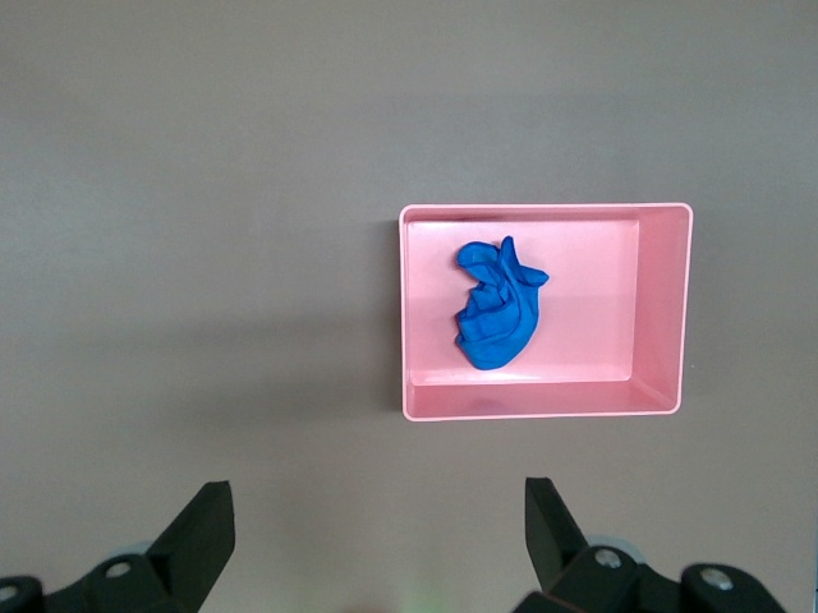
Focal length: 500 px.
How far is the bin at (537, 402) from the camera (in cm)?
58.6
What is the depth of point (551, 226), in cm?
62.8
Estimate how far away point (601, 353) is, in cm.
65.5
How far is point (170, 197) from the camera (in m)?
0.611
